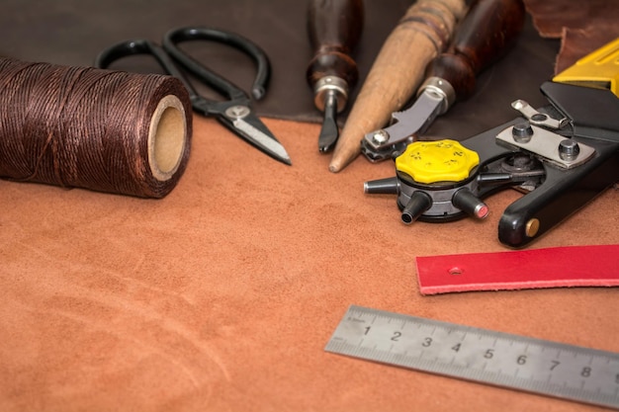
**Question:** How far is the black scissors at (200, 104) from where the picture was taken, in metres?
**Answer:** approx. 0.508 m

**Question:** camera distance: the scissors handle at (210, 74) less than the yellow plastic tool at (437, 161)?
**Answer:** no

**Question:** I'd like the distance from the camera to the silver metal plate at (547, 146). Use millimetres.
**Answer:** approx. 445 mm

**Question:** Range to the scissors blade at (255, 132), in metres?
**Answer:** approx. 0.496 m

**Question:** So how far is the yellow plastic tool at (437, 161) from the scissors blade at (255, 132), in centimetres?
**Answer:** approx. 8.5 cm

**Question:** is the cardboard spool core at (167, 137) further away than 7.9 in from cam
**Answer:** yes

